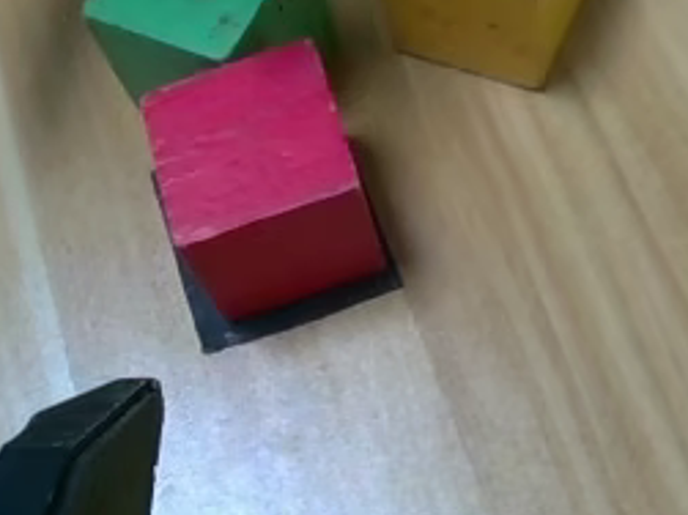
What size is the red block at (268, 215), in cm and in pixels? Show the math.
True size ≈ 5.3 cm
Edges: (220, 70), (296, 298)
Apparent size = sqrt((296 - 220)^2 + (298 - 70)^2) = 240 px
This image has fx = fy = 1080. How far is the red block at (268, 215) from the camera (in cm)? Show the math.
Depth = focal length * true size / apparent size = 1080 * 5.3 / 240 = 23.9 cm
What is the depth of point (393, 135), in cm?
26.6
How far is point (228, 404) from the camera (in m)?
0.247
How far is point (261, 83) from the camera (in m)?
0.228
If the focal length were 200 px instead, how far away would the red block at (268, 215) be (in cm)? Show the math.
Depth = focal length * true size / apparent size = 200 * 5.3 / 240 = 4.4 cm
